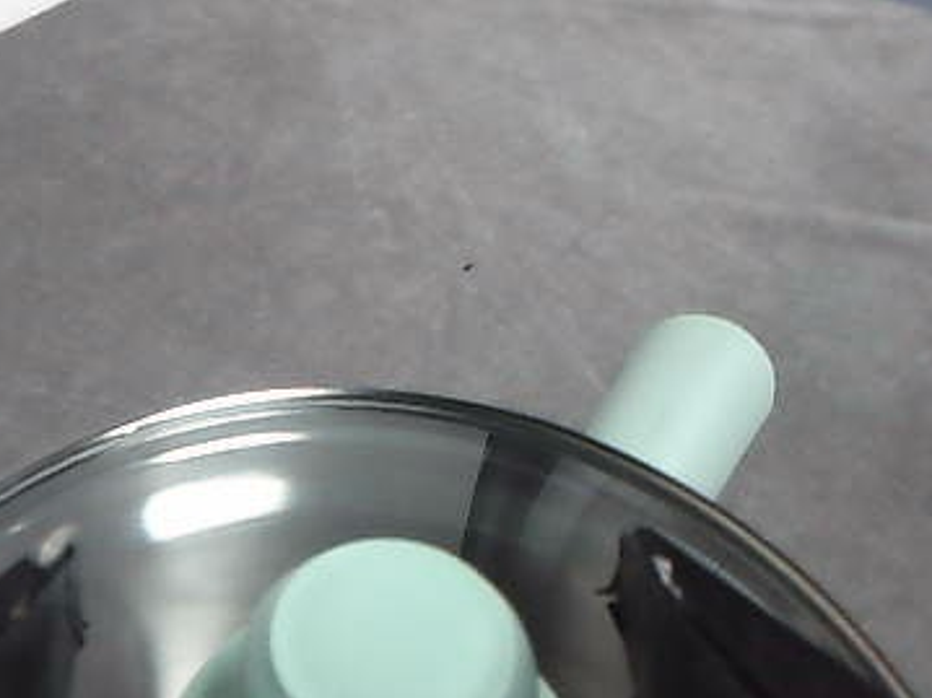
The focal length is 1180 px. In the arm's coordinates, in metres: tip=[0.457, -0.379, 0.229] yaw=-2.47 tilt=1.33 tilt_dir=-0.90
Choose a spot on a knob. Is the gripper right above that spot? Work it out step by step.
Knob: at (382, 662)
Going straight down, the gripper lands at: (361, 599)
Gap right in the picture ≈ 0.002 m
Gap up in the picture ≈ -0.008 m
Picture right, in the arm's axes = (cos(yaw), sin(yaw)) = (cos(-2.47), sin(-2.47)) = (-0.783, -0.622)
Picture up, in the arm's axes = (-sin(yaw), cos(yaw)) = (0.622, -0.783)
Move = gap right · picture right + gap up · picture up = 0.002 · (-0.783, -0.622) + (-0.008) · (0.622, -0.783) = (-0.007, 0.005) m
Target = tip + move = (0.457, -0.379) + (-0.007, 0.005) = (0.450, -0.374) m
Distance to move = √((-0.007)² + 0.005²) = 0.009 m
Lined up (within 0.02 m)? 0.009 < 0.02, so yes
